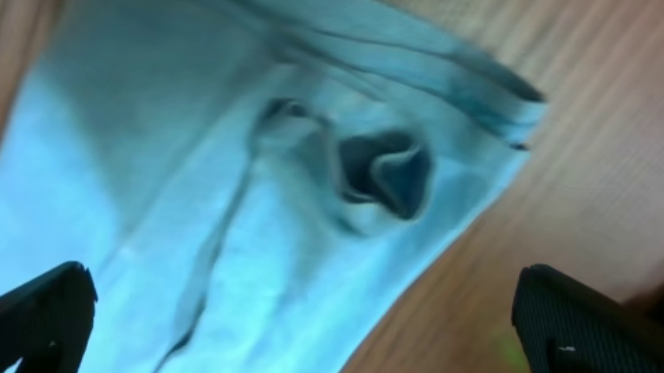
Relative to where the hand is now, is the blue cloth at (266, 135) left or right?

left

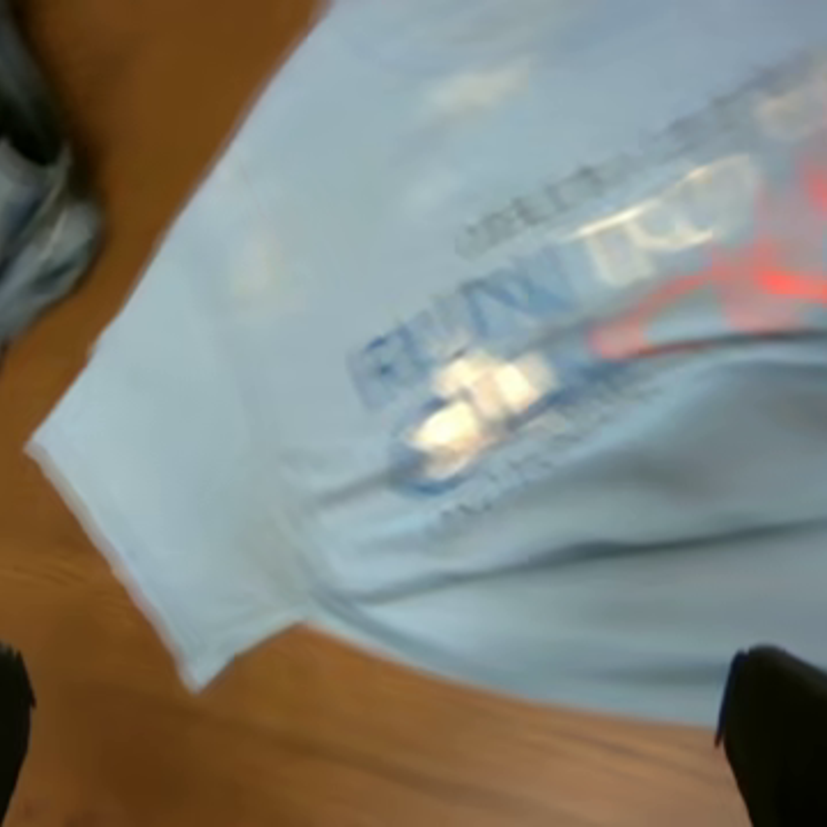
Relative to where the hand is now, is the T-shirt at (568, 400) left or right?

right

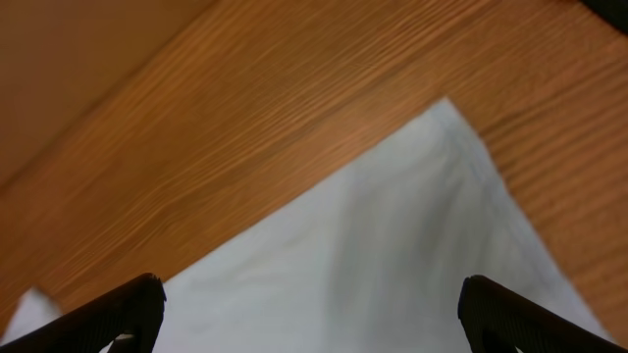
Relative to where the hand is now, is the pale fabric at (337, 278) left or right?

right

